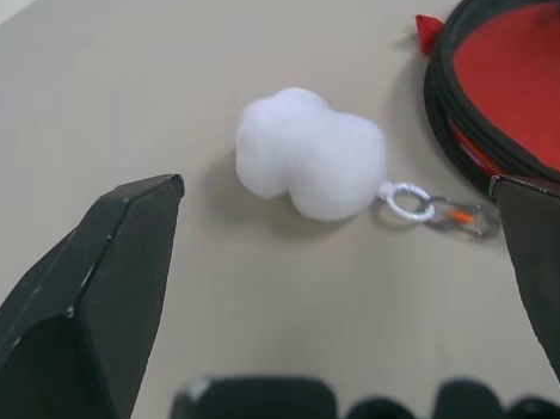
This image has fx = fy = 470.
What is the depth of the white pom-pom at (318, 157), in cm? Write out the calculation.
Real size ≈ 6.5 cm
Opposite edges: (239, 124), (380, 184)
Size in pixels = √((380 - 239)² + (184 - 124)²) = 153 px
Distance from the camera = focal length × real size / size in pixels = 470 × 6.5 / 153 = 20.0 cm
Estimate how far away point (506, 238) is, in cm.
9.8
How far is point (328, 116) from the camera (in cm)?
20.2
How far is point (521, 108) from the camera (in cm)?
22.4
